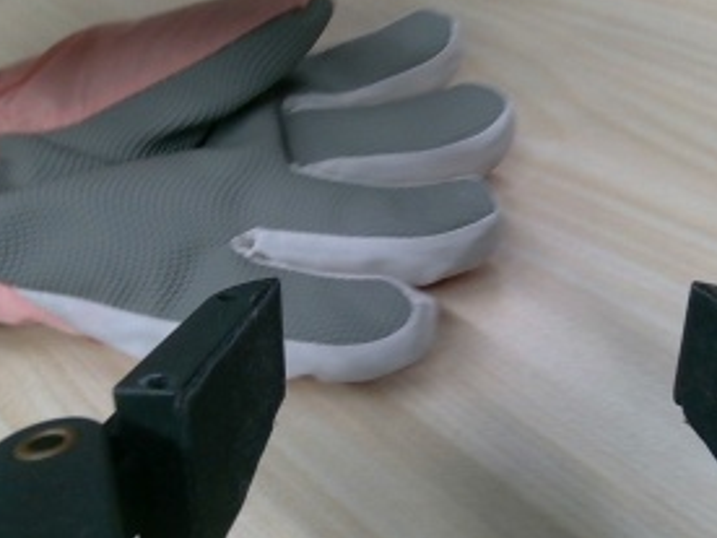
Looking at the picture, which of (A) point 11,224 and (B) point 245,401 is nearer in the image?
(B) point 245,401

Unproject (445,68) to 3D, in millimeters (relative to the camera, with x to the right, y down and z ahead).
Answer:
(28, -63, 175)

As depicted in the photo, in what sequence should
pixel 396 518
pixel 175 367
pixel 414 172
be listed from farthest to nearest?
pixel 414 172
pixel 396 518
pixel 175 367

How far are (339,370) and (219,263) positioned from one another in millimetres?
41

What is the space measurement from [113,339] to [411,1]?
0.564 feet

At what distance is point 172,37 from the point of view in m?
0.16

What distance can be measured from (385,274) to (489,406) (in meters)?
0.04

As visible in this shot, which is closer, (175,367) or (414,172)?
(175,367)

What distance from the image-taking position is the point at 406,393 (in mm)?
149

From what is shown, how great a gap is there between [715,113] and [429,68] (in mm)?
98

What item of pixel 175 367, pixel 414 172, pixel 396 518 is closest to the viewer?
pixel 175 367

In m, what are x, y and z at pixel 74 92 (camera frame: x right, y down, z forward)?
(-0.077, -0.048, 0.163)

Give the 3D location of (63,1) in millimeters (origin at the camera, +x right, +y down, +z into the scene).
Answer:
(-132, -121, 272)

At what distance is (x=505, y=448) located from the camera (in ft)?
0.45

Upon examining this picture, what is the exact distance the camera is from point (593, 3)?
0.21 meters

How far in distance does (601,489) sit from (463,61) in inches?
6.08

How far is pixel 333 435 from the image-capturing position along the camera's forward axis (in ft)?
0.48

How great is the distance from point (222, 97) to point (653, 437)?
0.461ft

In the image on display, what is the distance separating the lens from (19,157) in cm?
16.3

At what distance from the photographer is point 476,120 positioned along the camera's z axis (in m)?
0.15

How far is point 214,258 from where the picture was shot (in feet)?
0.48

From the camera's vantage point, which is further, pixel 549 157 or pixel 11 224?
pixel 549 157

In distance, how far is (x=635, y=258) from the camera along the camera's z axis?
155 mm
